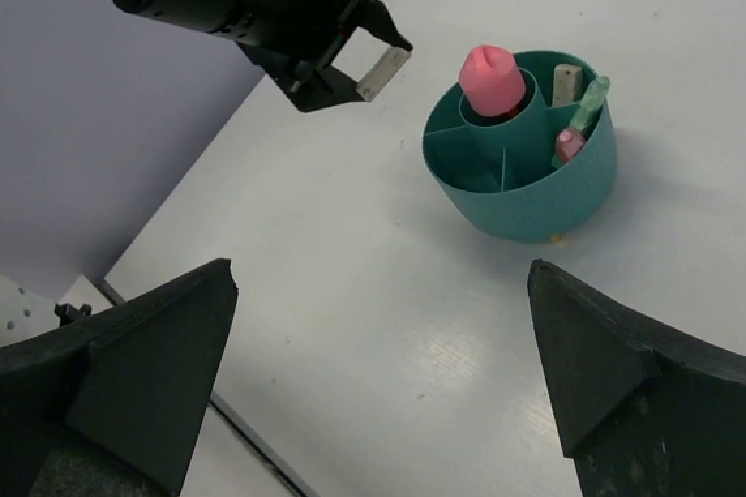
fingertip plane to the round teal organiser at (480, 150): 22.1 centimeters.
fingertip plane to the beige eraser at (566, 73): 26.1 centimeters.
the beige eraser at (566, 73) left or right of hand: Right.
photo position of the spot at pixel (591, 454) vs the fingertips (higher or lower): Lower.
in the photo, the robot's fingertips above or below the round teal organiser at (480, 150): Below.
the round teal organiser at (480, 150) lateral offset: 6.9 centimeters right.
